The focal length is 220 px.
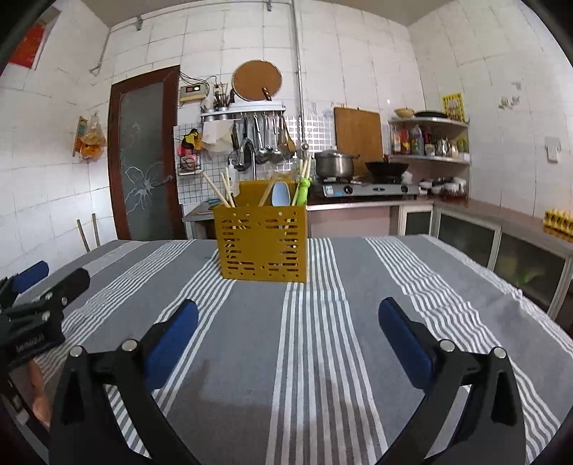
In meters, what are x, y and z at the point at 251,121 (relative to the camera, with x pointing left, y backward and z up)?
(0.247, -1.370, 0.786)

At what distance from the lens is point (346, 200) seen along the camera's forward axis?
1.166 meters

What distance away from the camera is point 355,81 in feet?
4.850

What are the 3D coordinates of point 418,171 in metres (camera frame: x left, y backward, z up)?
(-1.259, -1.790, 0.607)

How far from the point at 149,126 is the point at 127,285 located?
1528 mm

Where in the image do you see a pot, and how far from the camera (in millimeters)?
(335,163), 1239 millimeters

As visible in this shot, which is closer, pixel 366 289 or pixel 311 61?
pixel 366 289

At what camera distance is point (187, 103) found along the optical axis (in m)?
1.297

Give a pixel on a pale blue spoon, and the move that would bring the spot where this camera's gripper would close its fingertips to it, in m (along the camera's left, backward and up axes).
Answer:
(280, 194), offset (0.014, -0.270, 0.111)

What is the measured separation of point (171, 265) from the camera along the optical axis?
42.7cm

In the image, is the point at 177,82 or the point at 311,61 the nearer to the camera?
the point at 177,82

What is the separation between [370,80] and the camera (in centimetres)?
149.6

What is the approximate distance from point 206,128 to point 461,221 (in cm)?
171.5

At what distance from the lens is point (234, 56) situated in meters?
1.253

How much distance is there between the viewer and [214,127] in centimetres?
125.5

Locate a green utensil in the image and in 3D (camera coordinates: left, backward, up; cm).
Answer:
[303, 190], at (-2.9, -38.1, 7.9)

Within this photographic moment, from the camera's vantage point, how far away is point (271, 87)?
1373 mm

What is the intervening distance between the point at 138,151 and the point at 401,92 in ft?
7.782

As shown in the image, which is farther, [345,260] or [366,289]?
[345,260]

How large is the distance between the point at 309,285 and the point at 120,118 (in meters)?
1.920

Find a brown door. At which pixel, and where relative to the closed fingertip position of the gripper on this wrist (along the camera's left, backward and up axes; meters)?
(140, 154), offset (1.137, -1.214, 0.660)
